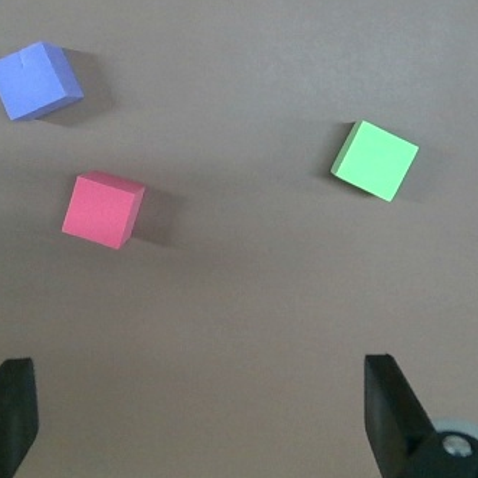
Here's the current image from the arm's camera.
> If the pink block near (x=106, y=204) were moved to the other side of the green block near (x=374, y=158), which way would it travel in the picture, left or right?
right
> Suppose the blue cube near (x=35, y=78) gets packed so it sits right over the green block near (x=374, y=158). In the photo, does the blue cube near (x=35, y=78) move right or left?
right
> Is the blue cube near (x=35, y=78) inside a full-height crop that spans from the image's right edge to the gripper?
no
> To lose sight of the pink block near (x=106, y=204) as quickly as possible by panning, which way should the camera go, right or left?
right
